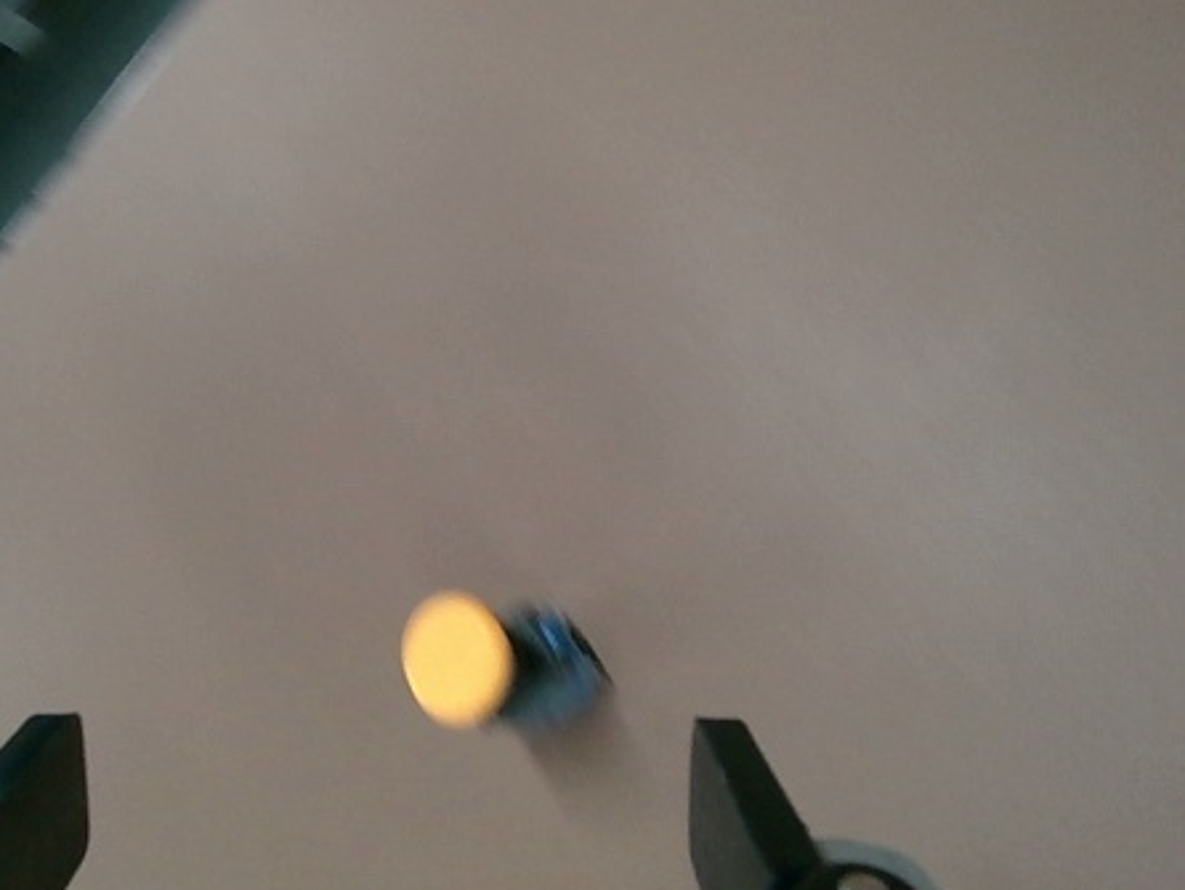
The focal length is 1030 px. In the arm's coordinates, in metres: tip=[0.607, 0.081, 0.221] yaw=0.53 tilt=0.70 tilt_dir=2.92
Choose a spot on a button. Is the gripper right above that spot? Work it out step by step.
Button: pixel (498, 668)
Where the gripper would land: (781, 773)
Offset right in the image ~ -0.063 m
Offset up in the image ~ 0.032 m
Image right, in the arm's axes = (cos(yaw), sin(yaw)) = (cos(0.53), sin(0.53)) = (0.863, 0.506)
Image up, in the arm's axes = (-sin(yaw), cos(yaw)) = (-0.506, 0.863)
Move = offset right * image right + offset up * image up = -0.063 * (0.863, 0.506) + 0.032 * (-0.506, 0.863) = (-0.071, -0.004) m
Goal = tip + move = (0.607, 0.081) + (-0.071, -0.004) = (0.536, 0.077) m
Length of the move = sqrt((-0.071)**2 + (-0.004)**2) = 0.071 m
Lined up (within 0.02 m)? 0.071 >= 0.02, so no
